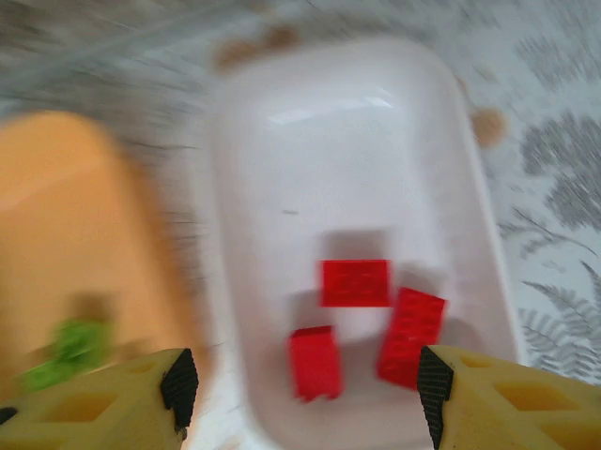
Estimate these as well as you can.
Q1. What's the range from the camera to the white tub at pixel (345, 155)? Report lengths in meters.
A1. around 0.284 m

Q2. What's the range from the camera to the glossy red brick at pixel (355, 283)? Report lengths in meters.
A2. around 0.249 m

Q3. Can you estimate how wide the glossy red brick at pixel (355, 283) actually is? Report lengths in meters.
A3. around 0.032 m

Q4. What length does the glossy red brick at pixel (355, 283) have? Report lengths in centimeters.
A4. around 4.5 cm

